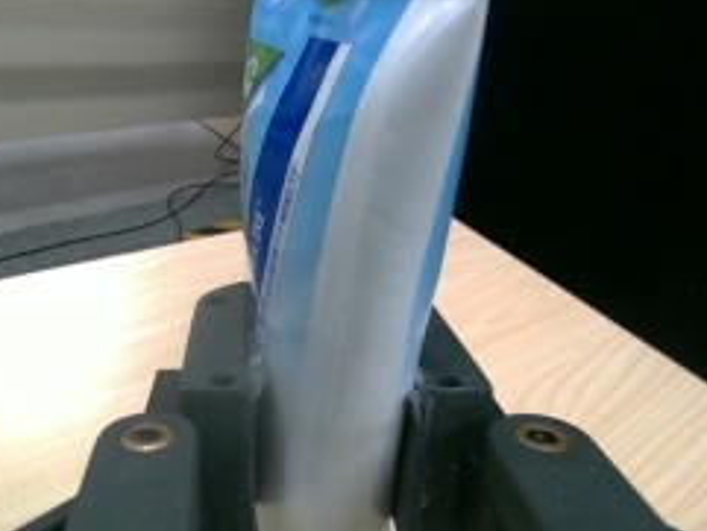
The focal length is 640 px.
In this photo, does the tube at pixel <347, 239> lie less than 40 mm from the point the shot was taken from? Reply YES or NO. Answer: NO
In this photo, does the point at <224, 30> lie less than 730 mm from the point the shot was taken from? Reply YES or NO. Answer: NO
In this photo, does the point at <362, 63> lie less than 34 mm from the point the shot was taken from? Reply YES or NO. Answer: NO
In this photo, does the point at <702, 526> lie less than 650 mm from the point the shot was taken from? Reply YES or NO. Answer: YES
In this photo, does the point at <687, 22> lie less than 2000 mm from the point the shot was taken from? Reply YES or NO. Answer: YES
